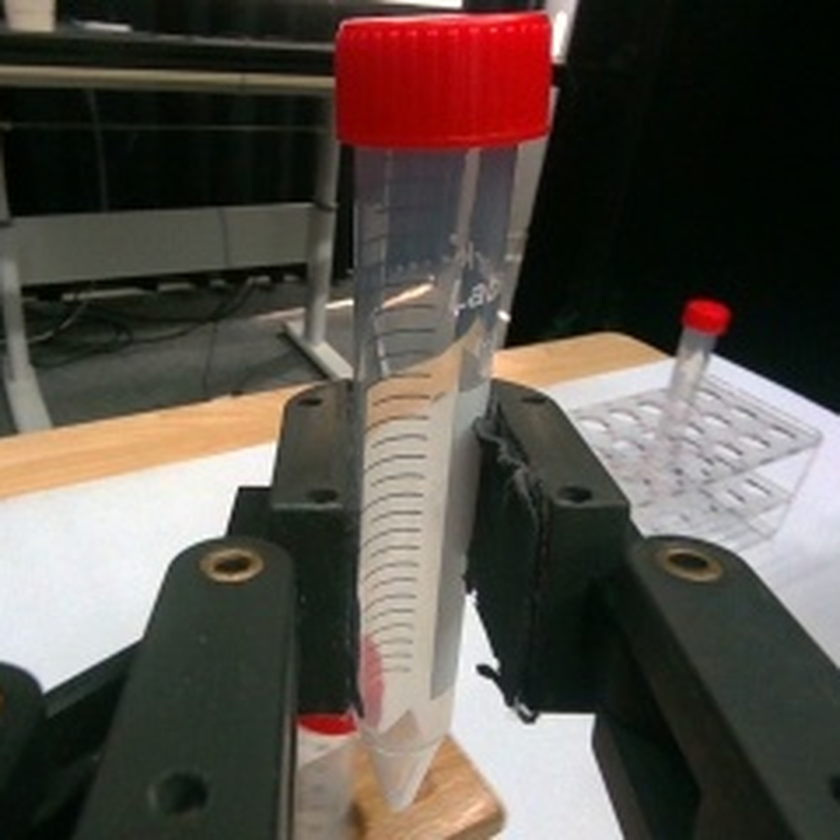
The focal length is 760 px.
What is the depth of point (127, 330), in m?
2.07
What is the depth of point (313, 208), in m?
1.87
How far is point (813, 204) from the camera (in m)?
1.12
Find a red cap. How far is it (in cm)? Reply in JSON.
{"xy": [442, 78], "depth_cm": 6.3}
